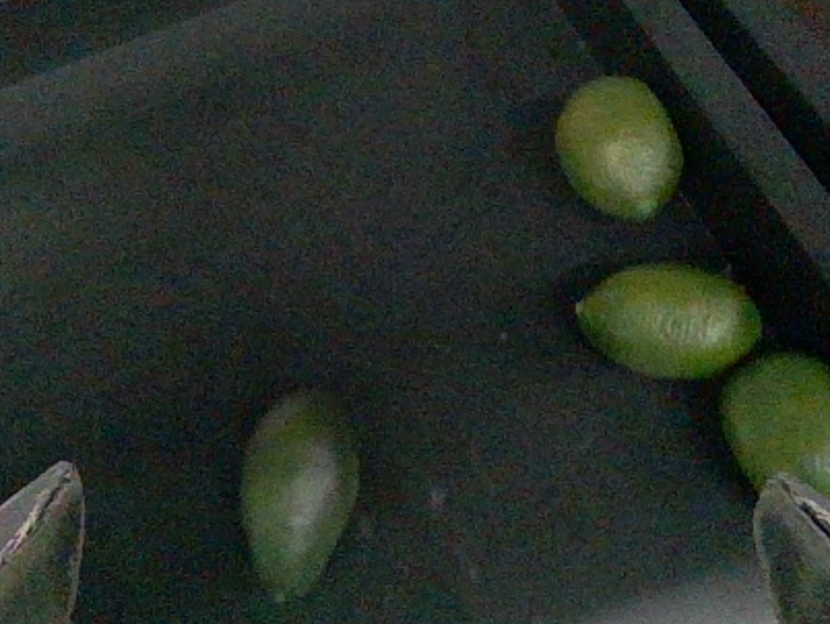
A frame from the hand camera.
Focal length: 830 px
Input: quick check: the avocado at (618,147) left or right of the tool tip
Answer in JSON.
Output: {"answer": "right"}
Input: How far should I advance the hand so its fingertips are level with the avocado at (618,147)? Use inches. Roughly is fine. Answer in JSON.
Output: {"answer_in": 14}
